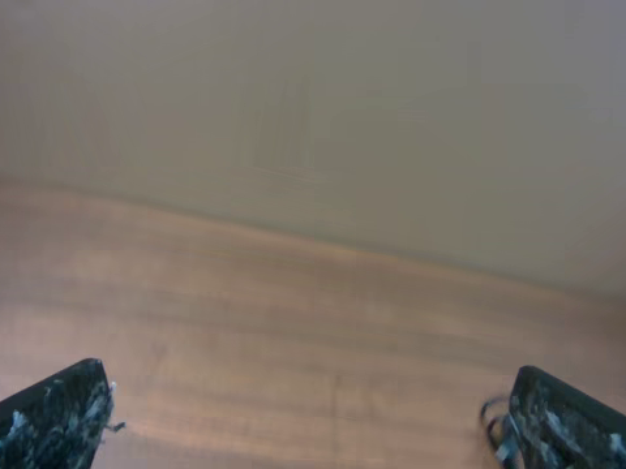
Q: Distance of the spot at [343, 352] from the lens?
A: about 44.8 cm
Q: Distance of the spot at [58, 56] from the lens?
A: about 55.5 cm
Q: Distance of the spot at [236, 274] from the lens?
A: about 53.3 cm
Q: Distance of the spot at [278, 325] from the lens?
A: about 46.3 cm
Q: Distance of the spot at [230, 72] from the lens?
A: about 56.5 cm
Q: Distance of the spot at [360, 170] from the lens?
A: about 62.5 cm
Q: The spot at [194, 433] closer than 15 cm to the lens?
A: no
